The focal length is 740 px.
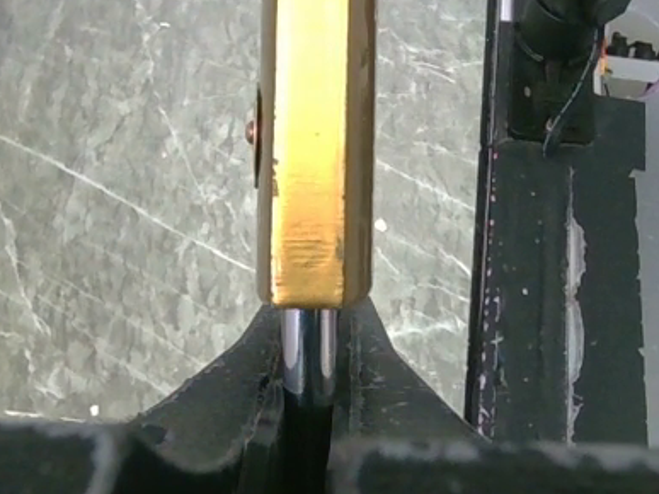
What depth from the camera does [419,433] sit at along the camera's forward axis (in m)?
0.078

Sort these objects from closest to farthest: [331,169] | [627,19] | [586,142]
[331,169], [586,142], [627,19]

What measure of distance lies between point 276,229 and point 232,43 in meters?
0.581

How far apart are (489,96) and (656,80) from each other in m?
0.141

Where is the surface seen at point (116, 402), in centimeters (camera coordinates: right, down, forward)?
(-14.7, 10.8, 52.2)

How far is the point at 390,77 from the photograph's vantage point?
2.025 ft

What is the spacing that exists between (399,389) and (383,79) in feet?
1.803

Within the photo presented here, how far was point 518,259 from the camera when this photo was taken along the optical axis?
0.553 meters

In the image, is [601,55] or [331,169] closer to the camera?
[331,169]

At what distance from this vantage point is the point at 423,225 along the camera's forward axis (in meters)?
0.566

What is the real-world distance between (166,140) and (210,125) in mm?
38

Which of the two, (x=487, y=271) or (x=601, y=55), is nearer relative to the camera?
(x=487, y=271)

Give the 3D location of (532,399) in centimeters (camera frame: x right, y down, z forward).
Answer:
(14.3, 10.7, 51.5)

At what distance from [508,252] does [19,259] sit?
1.209 ft

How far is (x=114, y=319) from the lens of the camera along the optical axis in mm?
543

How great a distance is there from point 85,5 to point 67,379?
0.330 meters

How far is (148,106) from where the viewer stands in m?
0.610

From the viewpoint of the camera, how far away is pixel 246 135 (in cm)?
59.7

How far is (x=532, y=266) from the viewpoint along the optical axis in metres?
0.550

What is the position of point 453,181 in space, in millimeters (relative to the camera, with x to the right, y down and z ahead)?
(99, -52, 580)

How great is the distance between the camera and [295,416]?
0.086 meters

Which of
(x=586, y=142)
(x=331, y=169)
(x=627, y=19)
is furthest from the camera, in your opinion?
(x=627, y=19)

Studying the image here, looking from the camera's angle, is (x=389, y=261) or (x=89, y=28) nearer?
(x=389, y=261)
